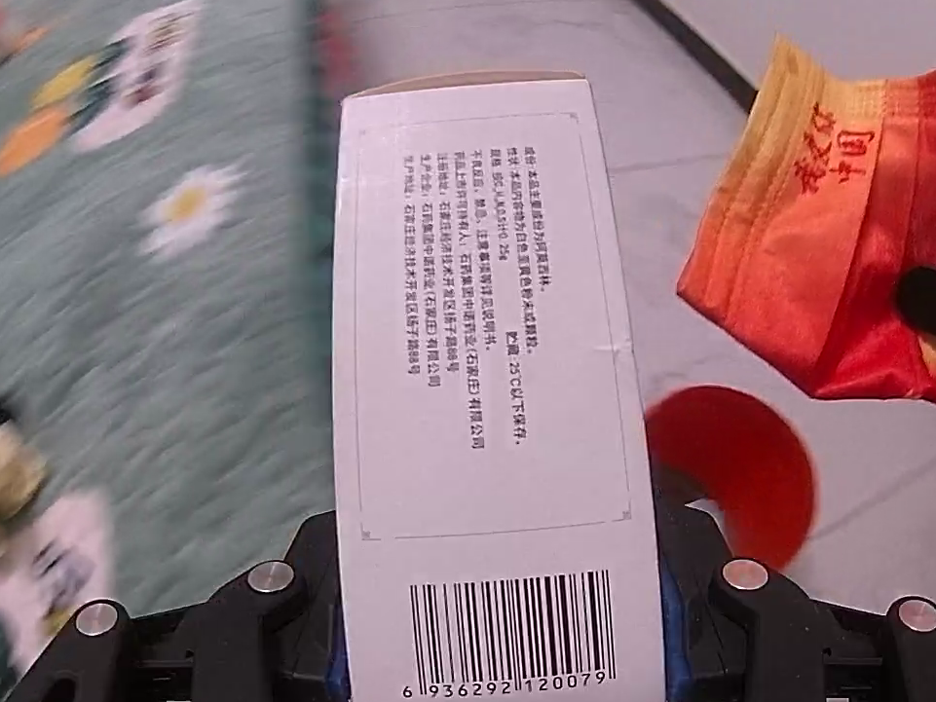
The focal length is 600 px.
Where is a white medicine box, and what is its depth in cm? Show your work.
Position in the image: (487, 395)
Endpoints: (334, 462), (643, 443)
Size in the image = sqrt((643 - 334)**2 + (462 - 443)**2) = 310 px
Actual size ~ 4.0 cm
Distance from the camera = focal length * actual size / size in the image = 600 * 4.0 / 310 = 7.7 cm
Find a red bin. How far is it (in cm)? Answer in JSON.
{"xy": [730, 463], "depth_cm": 68.0}
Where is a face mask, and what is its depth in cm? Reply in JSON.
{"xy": [877, 240], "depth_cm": 12.7}
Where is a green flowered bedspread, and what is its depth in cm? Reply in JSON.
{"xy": [117, 278], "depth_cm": 31.4}
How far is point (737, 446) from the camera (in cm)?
64.9
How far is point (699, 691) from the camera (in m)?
0.062
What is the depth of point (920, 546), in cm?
75.9
